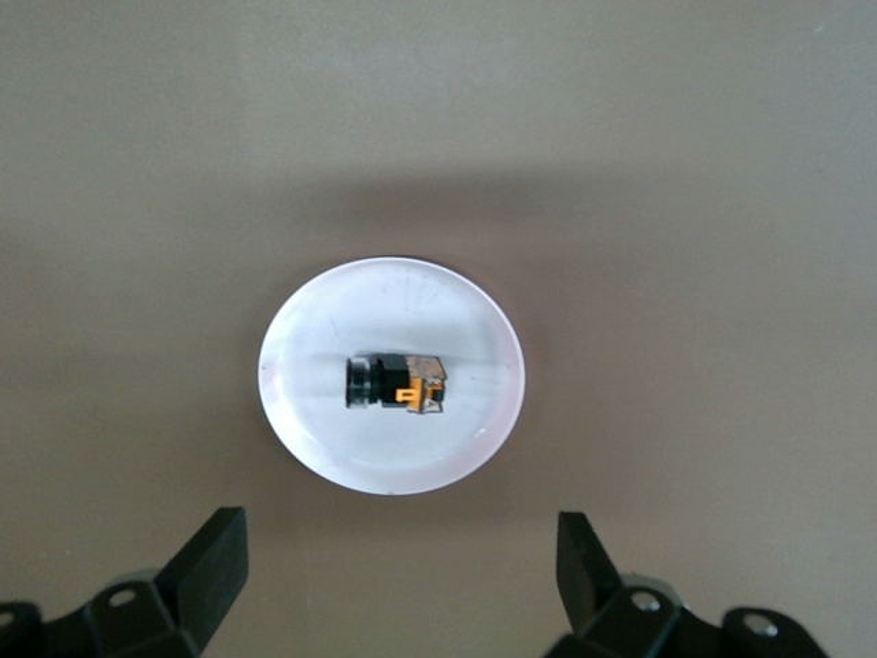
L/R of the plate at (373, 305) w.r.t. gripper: left
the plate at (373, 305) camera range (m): 0.368
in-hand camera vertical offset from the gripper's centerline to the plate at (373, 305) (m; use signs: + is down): -0.054
